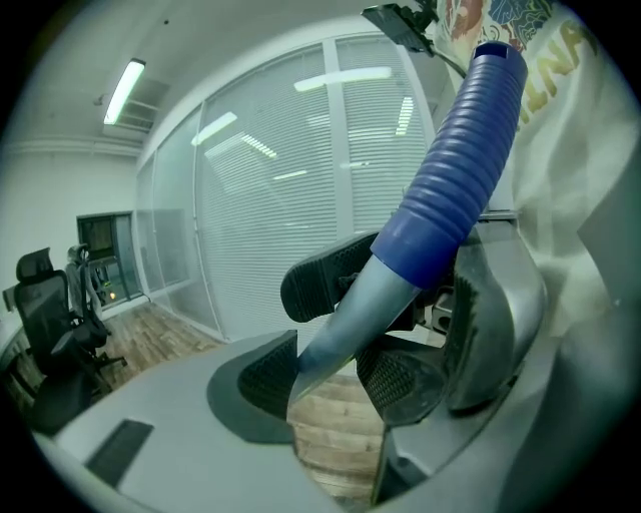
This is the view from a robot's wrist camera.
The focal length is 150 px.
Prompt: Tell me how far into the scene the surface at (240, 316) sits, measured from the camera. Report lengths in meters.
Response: 1.120 m

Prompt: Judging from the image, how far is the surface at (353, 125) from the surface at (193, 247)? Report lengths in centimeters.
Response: 156.5 cm

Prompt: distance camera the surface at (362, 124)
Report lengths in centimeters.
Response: 63.2 cm

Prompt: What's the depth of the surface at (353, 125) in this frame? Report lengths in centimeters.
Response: 64.4 cm

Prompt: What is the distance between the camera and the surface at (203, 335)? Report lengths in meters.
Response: 1.338 m

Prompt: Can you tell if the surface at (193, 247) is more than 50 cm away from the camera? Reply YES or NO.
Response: YES

